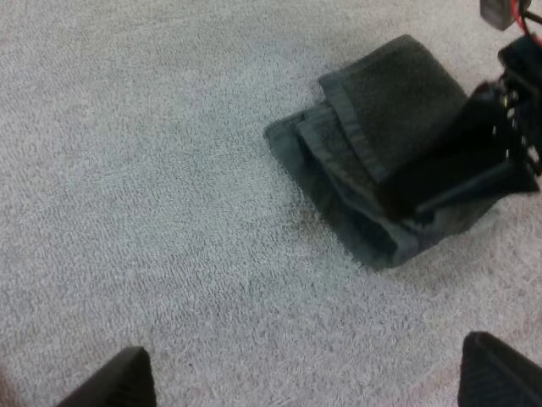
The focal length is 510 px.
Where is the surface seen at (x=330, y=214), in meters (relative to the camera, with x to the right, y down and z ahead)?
(0.032, 0.001, 0.333)

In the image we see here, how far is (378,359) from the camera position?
0.311 m

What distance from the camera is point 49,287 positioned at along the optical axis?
0.263 meters

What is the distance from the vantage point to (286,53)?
370 millimetres

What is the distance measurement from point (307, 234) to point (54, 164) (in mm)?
152

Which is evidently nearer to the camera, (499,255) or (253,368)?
(253,368)

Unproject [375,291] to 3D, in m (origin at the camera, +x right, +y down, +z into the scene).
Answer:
(0.059, 0.050, 0.327)

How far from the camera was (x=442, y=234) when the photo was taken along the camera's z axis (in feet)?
1.112

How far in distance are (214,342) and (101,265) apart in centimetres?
7.3

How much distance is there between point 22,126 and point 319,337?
0.206 metres

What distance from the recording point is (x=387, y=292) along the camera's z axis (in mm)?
329

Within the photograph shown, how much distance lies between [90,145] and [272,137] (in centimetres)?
11.3

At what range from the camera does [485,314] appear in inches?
13.71

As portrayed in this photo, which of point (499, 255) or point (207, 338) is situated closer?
point (207, 338)

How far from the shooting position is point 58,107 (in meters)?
0.299

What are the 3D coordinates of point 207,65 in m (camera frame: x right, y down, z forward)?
(-0.050, -0.098, 0.345)

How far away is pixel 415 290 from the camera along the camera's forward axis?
0.337m

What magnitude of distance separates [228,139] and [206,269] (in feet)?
0.287

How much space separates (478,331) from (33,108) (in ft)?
1.003

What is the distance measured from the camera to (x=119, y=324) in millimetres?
268

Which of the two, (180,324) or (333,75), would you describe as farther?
(333,75)
